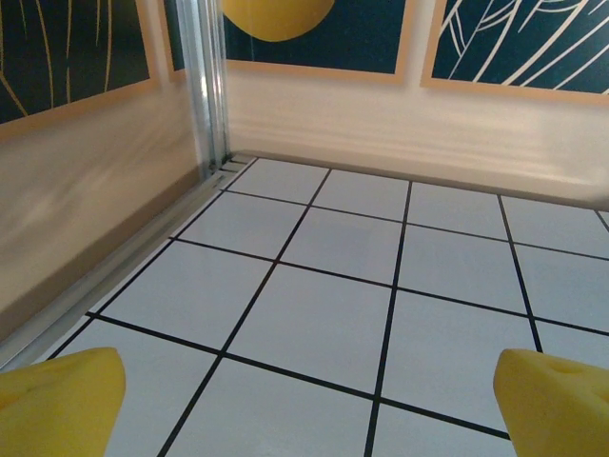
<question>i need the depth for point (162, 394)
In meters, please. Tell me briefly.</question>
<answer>About 0.216 metres.</answer>
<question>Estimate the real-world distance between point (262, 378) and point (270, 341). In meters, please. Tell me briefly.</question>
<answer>Estimated: 0.028 metres.</answer>
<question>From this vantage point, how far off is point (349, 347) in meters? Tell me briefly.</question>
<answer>Depth: 0.248 metres.</answer>
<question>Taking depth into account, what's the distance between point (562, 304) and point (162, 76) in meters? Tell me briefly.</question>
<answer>Roughly 0.453 metres in a straight line.</answer>
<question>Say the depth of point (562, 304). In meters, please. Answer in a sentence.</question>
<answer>That's 0.286 metres.</answer>
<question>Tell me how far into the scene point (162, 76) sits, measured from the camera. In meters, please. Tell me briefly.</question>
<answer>0.429 metres.</answer>
